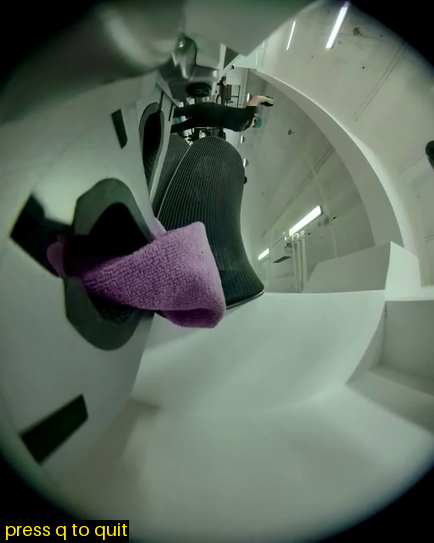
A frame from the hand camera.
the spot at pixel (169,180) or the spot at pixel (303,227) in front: The spot at pixel (169,180)
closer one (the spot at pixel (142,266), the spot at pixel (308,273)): The spot at pixel (142,266)
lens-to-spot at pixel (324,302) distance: 17.9 cm
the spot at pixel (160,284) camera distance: 6.6 cm
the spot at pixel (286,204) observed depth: 353.4 cm
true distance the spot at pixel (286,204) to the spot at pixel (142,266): 457.9 cm
